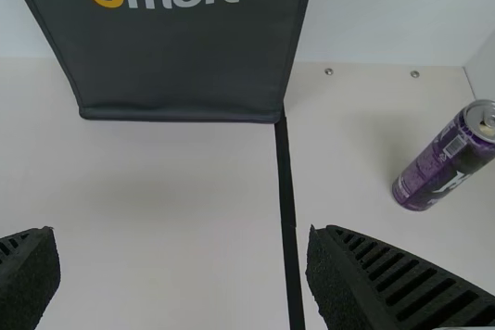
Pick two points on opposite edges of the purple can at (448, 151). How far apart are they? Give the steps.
Physical span ≈ 5.6 cm
Endpoints: (436, 136), (469, 176)
Span in the image = sqrt((469 - 436)^2 + (176 - 136)^2) = 52 px
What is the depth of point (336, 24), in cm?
53.9
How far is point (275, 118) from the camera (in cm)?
53.4
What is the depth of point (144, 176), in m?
0.50
